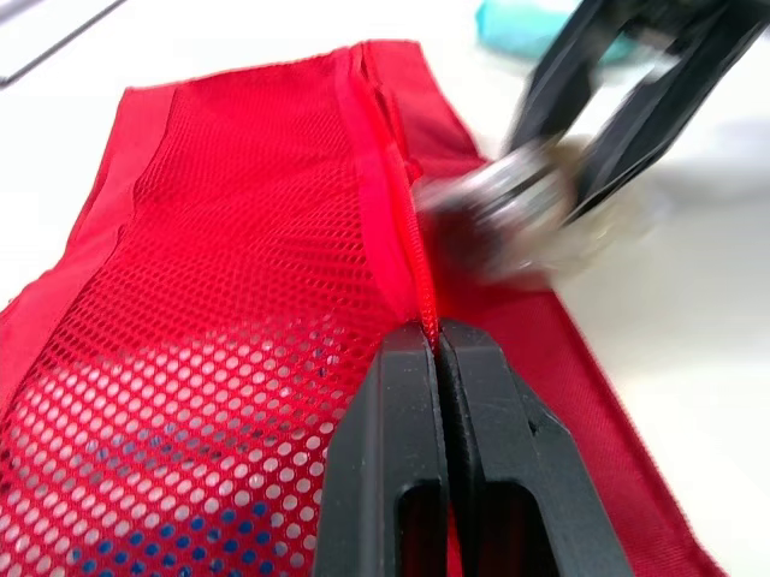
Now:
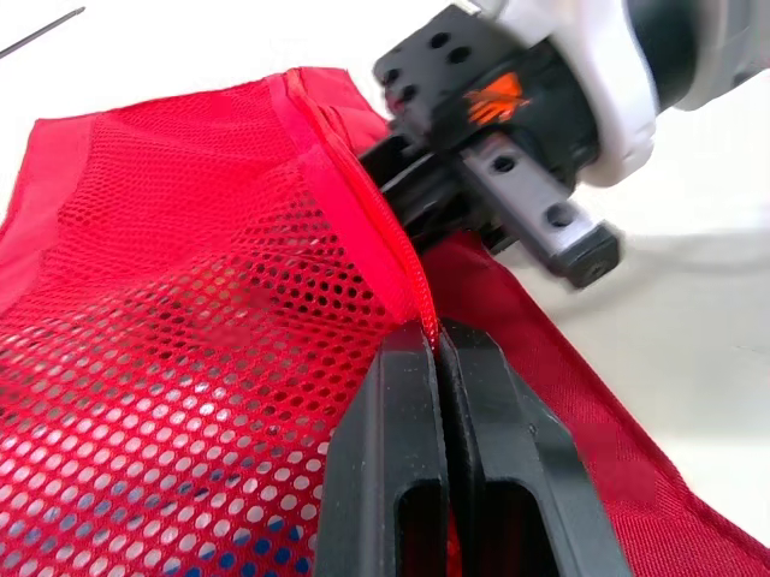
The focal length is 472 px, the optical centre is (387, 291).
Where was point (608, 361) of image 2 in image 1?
[666, 282]
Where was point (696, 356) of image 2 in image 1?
[749, 279]
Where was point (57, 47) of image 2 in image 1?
[139, 21]
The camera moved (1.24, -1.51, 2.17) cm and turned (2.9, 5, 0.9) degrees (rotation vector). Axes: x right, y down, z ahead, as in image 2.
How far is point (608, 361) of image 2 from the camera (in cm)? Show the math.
Match in image 1: (666, 282)
Lens distortion: small
Without the rotation = (666, 282) rotated by (-2.9, -5, -0.9) degrees = (613, 302)
Shift in y = 302 - 361 = -59 px
Pixels from centre = 302 - 291 = 11 px
Depth = (focal length * move down - pixels from centre * move ahead) / shift = (472 * (-1.51) - 11 * 2.17) / (-59) = (-712.72 - 23.87) / (-59) = -736.59 / (-59) = 12.5 cm
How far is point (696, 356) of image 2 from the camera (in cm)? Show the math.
Match in image 1: (749, 279)
Lens distortion: small
Without the rotation = (749, 279) rotated by (-2.9, -5, -0.9) degrees = (687, 298)
Shift in y = 298 - 356 = -58 px
Pixels from centre = 298 - 291 = 7 px
Depth = (focal length * move down - pixels from centre * move ahead) / shift = (472 * (-1.51) - 7 * 2.17) / (-58) = (-712.72 - 15.19) / (-58) = -727.91 / (-58) = 12.6 cm
